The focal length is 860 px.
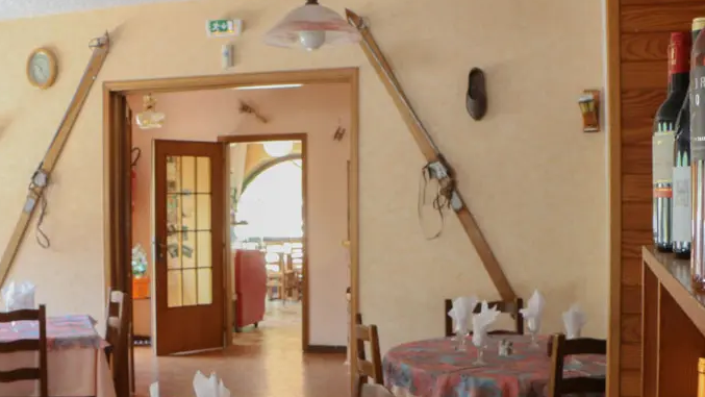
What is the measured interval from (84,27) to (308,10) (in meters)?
2.58

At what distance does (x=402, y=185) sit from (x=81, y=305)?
95.2 inches

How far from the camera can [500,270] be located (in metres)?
5.24

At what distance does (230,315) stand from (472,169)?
4180 mm

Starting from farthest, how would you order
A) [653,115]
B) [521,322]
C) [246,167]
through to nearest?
[246,167] > [521,322] > [653,115]

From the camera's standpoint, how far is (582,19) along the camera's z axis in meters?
5.16

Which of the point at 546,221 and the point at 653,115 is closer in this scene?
the point at 653,115

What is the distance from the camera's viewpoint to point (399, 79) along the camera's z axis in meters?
5.37

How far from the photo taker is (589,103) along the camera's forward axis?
5.05 metres

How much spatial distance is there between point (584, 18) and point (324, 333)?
4.25m

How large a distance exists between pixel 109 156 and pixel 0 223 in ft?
3.31

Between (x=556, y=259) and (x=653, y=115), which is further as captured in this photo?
(x=556, y=259)

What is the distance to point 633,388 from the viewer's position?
1.76 meters

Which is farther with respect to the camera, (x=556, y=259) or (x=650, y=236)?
(x=556, y=259)

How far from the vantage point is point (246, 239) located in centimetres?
1427

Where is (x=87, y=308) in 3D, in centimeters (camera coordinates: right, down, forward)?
(-185, 77, 589)

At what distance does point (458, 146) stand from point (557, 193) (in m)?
0.65

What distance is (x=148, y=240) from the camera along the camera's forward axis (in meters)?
9.19

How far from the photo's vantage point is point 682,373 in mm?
1061

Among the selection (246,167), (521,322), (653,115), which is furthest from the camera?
(246,167)

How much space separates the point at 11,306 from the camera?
485cm

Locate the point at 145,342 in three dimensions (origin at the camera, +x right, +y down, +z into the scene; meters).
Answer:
(-2.13, 1.48, 8.68)

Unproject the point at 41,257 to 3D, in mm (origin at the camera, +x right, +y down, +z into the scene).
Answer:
(-2212, 422, 5966)
